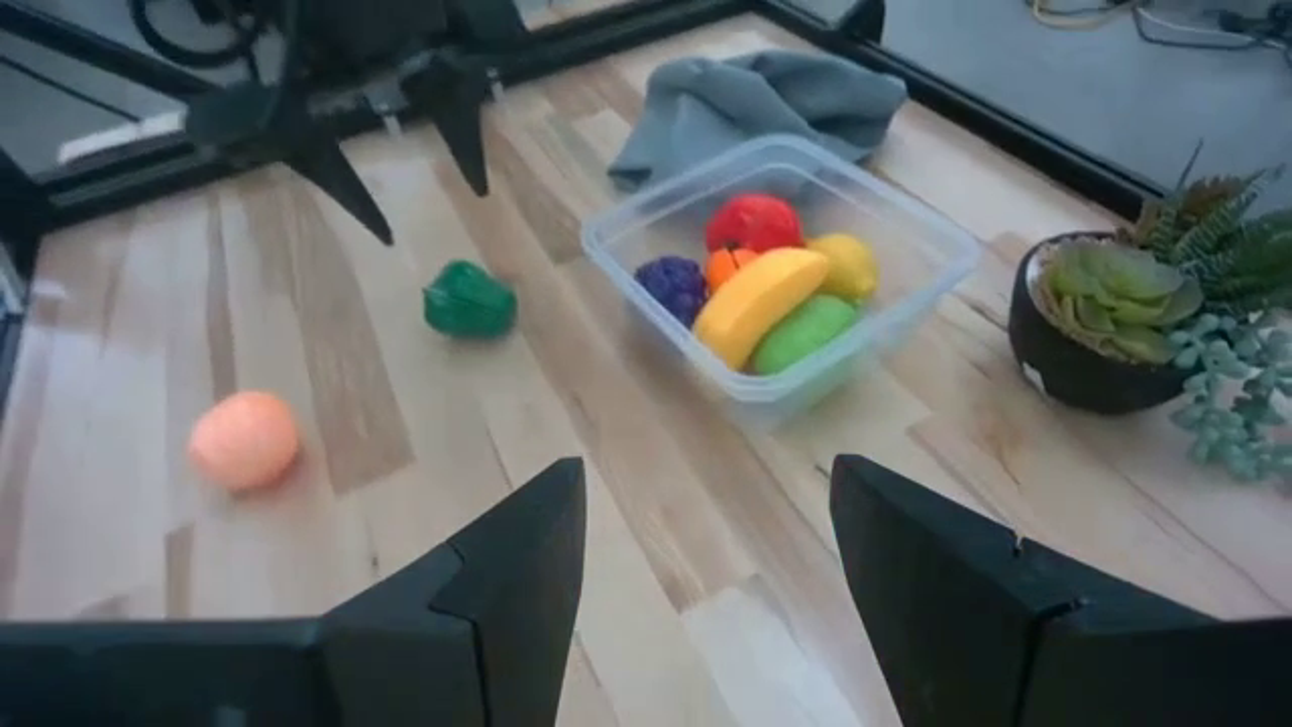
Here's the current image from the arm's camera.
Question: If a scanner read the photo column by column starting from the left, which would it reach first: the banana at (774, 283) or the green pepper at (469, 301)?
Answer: the green pepper

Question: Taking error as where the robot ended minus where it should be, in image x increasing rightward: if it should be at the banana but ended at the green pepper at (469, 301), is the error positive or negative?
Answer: negative

